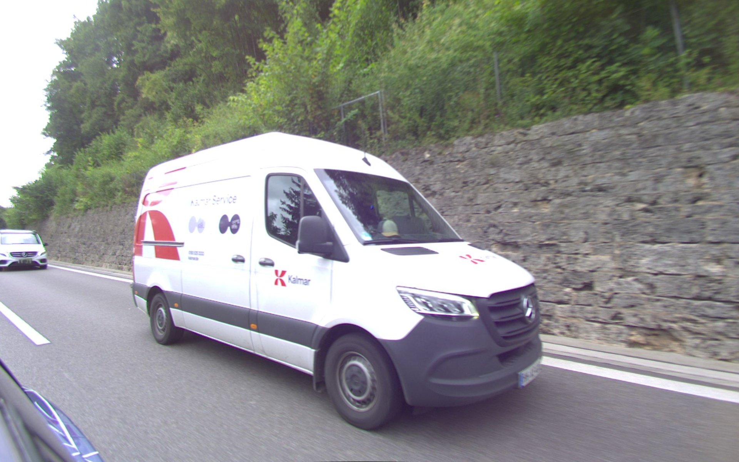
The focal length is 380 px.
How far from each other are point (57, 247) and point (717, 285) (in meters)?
33.0

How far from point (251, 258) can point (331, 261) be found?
2.68ft

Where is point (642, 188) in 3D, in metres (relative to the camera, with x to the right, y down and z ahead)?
(3.61, -0.53, 4.99)

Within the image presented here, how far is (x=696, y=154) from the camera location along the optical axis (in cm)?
473

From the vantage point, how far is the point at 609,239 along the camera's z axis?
5.03m

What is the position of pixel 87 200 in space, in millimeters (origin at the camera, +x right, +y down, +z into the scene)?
(-16681, -1698, 23220)

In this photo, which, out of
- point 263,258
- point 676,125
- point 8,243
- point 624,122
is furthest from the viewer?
point 8,243

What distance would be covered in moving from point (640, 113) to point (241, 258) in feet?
18.1

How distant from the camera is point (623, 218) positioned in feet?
16.4

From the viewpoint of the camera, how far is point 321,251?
403 cm

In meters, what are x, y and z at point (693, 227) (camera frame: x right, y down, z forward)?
(3.89, -0.02, 4.54)

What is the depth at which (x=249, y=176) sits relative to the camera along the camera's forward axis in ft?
16.2

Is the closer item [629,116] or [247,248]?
[247,248]

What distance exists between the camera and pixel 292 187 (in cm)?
528

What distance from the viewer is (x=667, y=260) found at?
4.62 m

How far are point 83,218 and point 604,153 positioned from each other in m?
27.2

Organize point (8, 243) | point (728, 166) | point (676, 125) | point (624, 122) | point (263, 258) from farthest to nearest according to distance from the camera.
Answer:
point (8, 243), point (624, 122), point (676, 125), point (728, 166), point (263, 258)

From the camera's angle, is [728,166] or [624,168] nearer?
[728,166]

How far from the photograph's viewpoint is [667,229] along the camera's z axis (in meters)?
4.72

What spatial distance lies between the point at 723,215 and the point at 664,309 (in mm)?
1220

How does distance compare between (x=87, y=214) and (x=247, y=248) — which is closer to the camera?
(x=247, y=248)

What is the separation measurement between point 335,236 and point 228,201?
1328 mm

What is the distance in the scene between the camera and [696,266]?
4456mm
